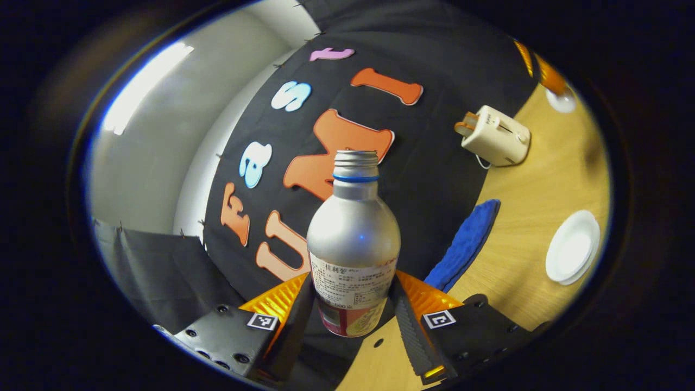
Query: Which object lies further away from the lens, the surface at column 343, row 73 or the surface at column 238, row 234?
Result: The surface at column 238, row 234, I'd say.
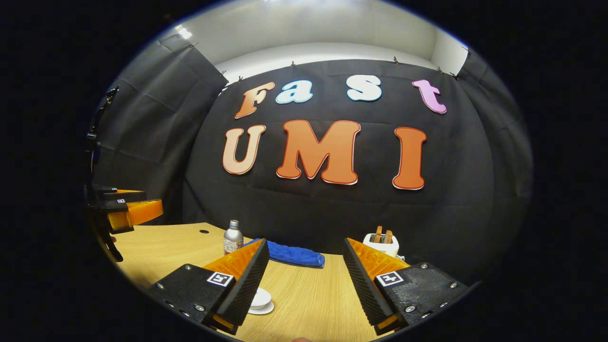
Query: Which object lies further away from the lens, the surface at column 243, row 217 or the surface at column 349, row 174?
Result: The surface at column 243, row 217, I'd say.
